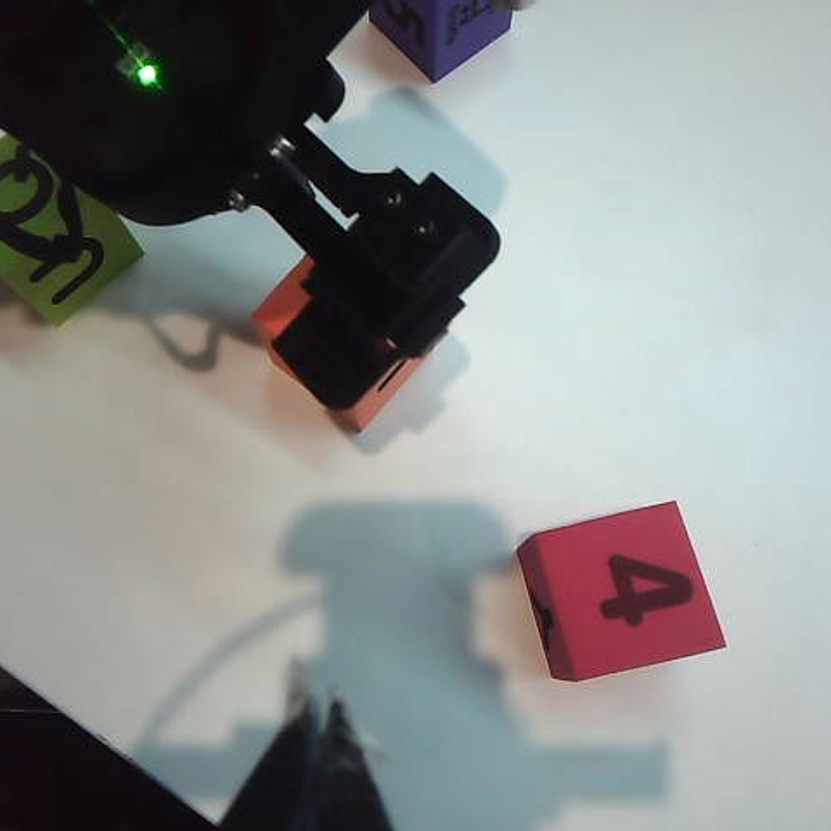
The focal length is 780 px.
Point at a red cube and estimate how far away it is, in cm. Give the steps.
Position in the image: (620, 601)
Edges: (535, 612), (700, 573)
Size in the image = sqrt((700 - 535)^2 + (612 - 573)^2) = 170 px
Physical size ≈ 5.9 cm
Depth = focal length * physical size / size in the image = 780 * 5.9 / 170 = 27.1 cm
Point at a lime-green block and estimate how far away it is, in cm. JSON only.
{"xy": [12, 180], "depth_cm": 31.4}
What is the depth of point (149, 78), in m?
0.160
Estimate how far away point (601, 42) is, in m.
0.389
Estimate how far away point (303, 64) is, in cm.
18.3
